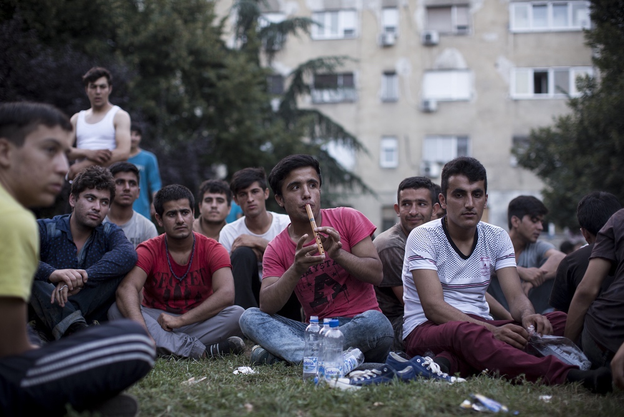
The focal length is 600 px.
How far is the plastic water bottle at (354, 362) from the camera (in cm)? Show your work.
Edge pixels: (349, 347), (349, 372)
Physical size ≈ 17.8 cm
Size in the image = 372 - 347 = 25 px
Depth = focal length * physical size / size in the image = 600 * 17.8 / 25 = 427.2 cm
